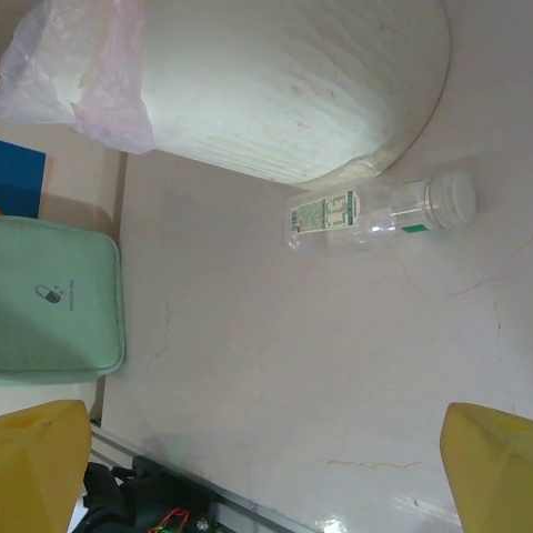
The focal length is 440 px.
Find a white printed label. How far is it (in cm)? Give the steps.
Location: (337, 211)
Edge pixels: (320, 200), (328, 230)
Span in the image = √((328 − 320)² + (230 − 200)²) = 31 px
Actual span ≈ 2.8 cm
Depth = focal length × actual span ÷ span in the image = 440 × 2.8 ÷ 31 = 39.7 cm
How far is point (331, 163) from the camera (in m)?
0.364
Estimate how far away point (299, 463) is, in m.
0.432
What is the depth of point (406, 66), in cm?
32.8
